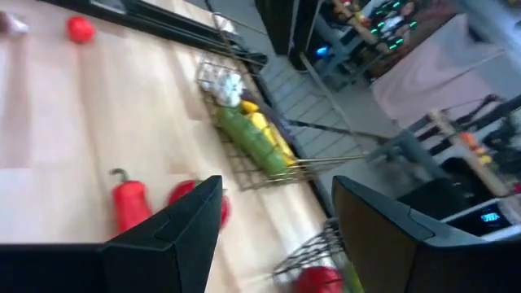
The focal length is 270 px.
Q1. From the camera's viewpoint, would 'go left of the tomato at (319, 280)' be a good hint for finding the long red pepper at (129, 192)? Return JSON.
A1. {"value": "yes"}

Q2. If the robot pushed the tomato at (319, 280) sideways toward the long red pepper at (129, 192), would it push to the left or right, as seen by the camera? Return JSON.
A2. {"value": "left"}

